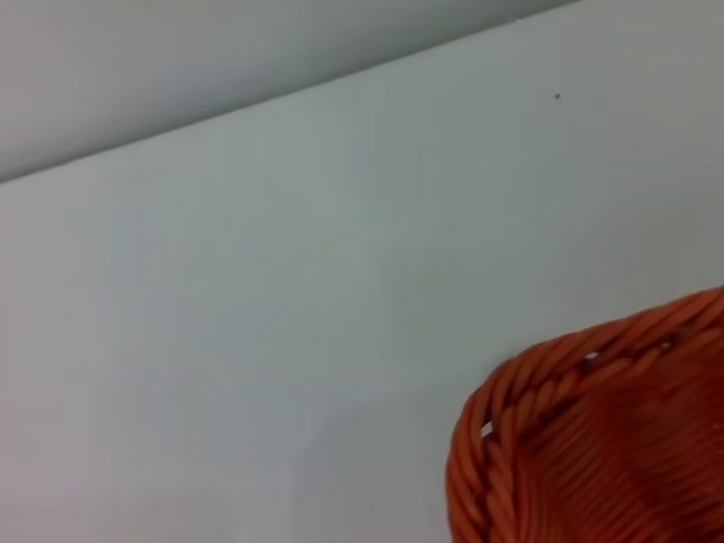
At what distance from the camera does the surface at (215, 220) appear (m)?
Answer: 0.353 m
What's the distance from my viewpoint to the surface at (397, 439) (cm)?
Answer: 28.6 cm
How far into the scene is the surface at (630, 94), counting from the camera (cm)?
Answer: 32.5 cm
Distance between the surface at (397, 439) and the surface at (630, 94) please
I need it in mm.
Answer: 156 mm
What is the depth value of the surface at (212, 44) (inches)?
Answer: 14.3 in
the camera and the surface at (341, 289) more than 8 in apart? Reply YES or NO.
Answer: YES
